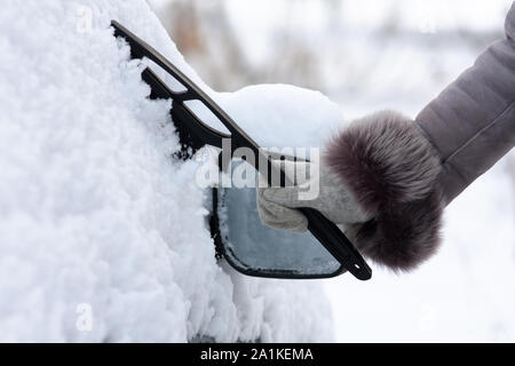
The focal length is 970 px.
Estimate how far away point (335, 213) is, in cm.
121.6
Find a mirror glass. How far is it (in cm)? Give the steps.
Pixel: (267, 241)
Opposite edges: (218, 212), (335, 275)
Size in pixels = sqrt((335 - 218)^2 + (275 - 212)^2) = 133 px
Real size: about 17.5 cm
Depth = focal length * real size / size in pixels = 970 * 17.5 / 133 = 127.6 cm
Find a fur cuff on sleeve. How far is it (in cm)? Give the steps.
Pixel: (390, 188)
Opposite edges: (371, 114), (412, 268)
Size in pixels = sqrt((412 - 371)^2 + (268 - 114)^2) = 159 px
Real size: about 20.0 cm
Depth = focal length * real size / size in pixels = 970 * 20.0 / 159 = 122.0 cm
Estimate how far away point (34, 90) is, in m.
1.011
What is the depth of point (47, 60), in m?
1.041
